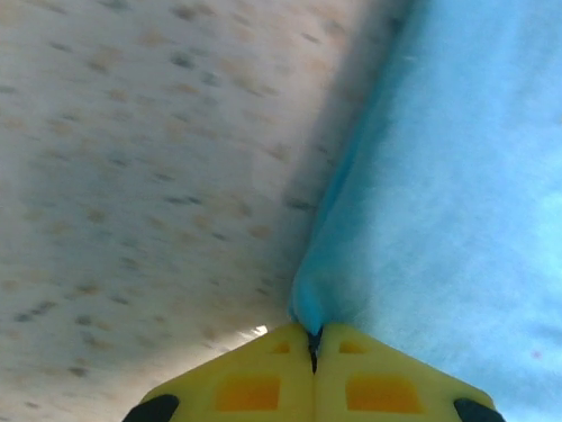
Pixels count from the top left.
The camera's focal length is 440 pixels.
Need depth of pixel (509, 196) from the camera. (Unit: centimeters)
11
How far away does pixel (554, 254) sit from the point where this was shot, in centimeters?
12
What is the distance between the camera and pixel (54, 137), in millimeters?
78
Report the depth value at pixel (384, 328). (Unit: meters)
0.11
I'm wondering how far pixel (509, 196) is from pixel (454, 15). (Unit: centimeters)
5
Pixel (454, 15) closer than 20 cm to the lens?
Yep
